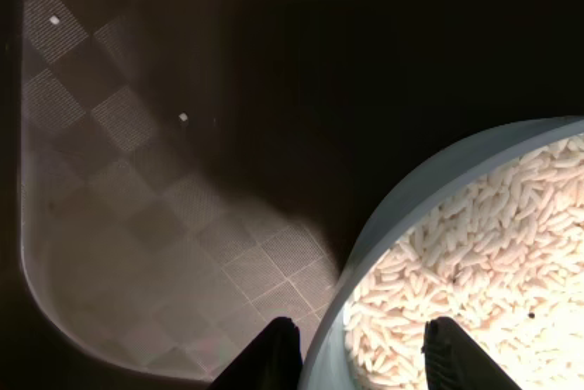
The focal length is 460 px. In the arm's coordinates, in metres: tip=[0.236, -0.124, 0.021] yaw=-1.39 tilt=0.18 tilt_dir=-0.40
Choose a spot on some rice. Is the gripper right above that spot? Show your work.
Rice: at (553, 256)
Spot straight below the gripper: (347, 297)
Gap right in the image ≈ 0.051 m
Gap up in the image ≈ 0.010 m
Image right, in the arm's axes = (cos(yaw), sin(yaw)) = (cos(-1.39), sin(-1.39)) = (0.180, -0.984)
Image up, in the arm's axes = (-sin(yaw), cos(yaw)) = (0.984, 0.180)
Move = gap right × image right + gap up × image up = 0.051 × (0.180, -0.984) + 0.010 × (0.984, 0.180) = (0.019, -0.048) m
Target = tip + move = (0.236, -0.124) + (0.019, -0.048) = (0.255, -0.172) m
Length of the move = √(0.019² + (-0.048)²) = 0.052 m
Lined up (within 0.02 m)? 0.052 ≥ 0.02, so no
